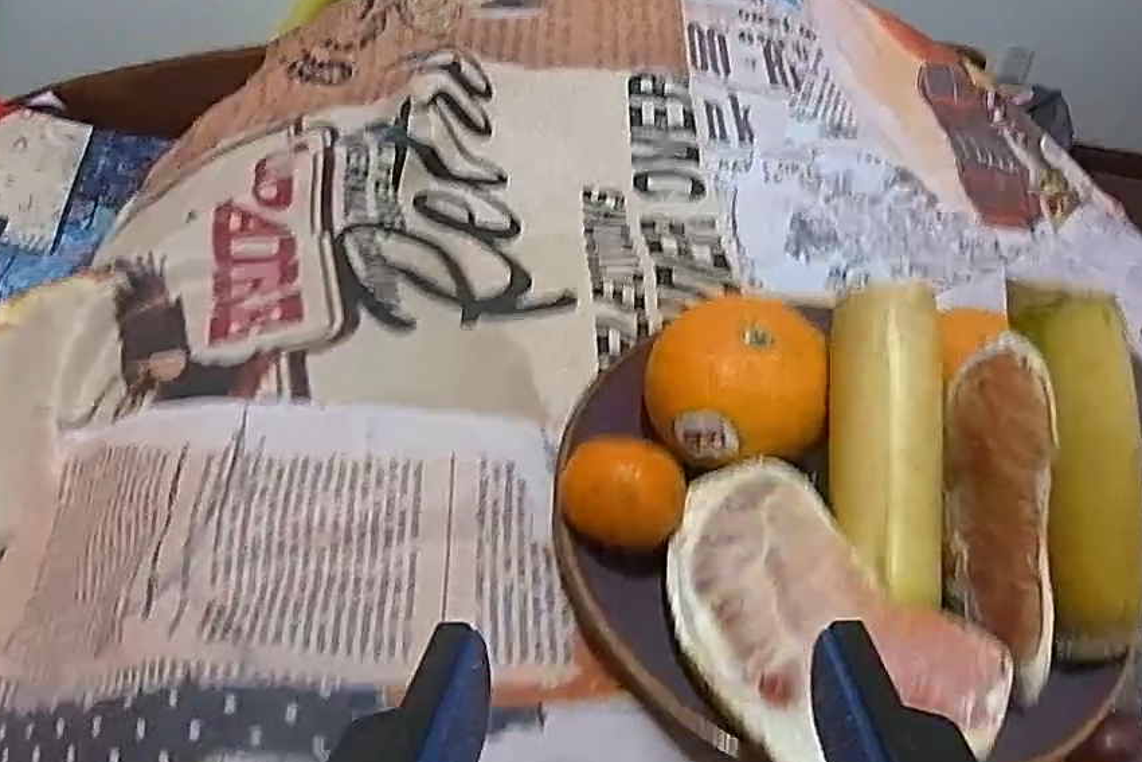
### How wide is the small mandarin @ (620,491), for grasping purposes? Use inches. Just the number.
1.4

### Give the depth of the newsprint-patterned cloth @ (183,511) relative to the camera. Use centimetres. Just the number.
22.0

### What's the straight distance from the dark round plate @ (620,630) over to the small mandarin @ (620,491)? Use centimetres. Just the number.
3.7

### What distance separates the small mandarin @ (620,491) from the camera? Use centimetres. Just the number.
21.7

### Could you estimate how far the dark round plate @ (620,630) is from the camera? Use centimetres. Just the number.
21.0

